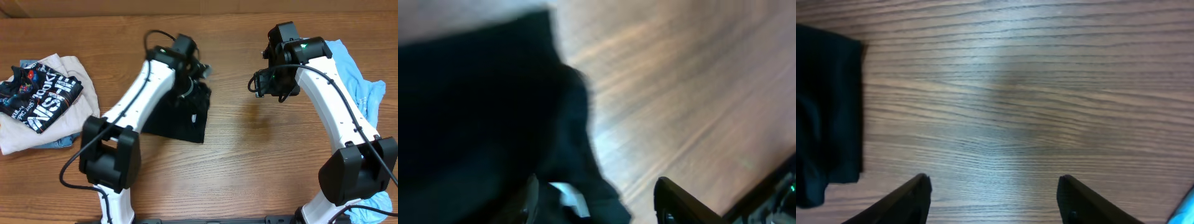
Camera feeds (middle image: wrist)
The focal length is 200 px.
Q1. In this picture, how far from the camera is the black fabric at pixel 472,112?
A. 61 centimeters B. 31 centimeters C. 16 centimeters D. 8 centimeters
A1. C.

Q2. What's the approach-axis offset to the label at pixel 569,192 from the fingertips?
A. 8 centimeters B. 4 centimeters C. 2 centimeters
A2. A.

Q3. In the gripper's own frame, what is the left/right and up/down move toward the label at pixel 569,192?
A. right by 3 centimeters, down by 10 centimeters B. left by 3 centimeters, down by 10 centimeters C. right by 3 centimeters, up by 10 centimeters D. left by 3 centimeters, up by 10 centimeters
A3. B.

